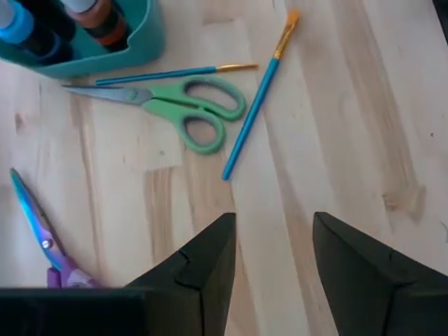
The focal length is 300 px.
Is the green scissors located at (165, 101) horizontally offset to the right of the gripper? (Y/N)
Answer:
N
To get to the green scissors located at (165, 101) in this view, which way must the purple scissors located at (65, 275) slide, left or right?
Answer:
Right
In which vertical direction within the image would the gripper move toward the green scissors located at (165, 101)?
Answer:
Up
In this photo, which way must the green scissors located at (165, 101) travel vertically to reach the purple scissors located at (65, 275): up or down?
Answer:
Down
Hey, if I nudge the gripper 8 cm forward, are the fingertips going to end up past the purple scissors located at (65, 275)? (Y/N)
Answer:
N
